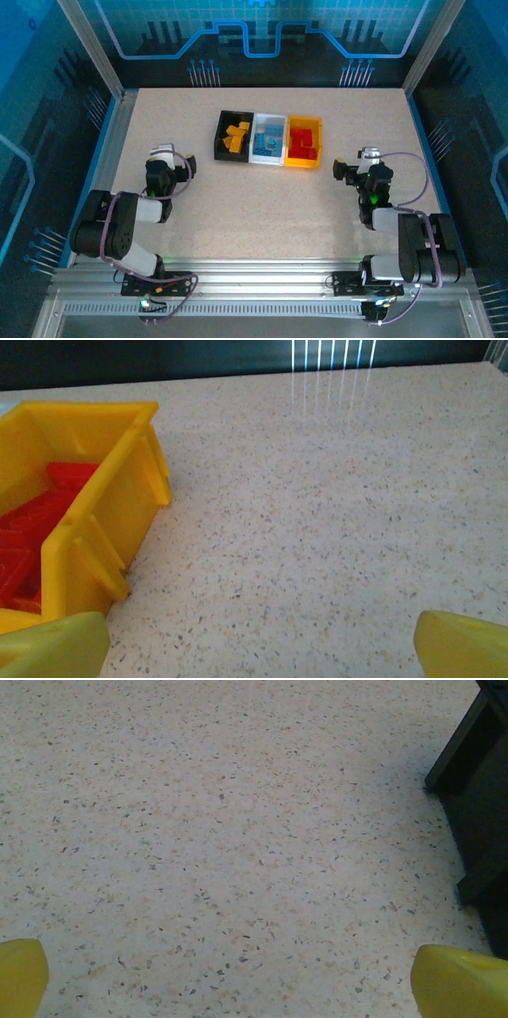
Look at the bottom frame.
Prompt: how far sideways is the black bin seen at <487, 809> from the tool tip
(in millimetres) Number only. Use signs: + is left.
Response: -141

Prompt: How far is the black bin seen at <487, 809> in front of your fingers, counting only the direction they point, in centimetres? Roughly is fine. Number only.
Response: 12

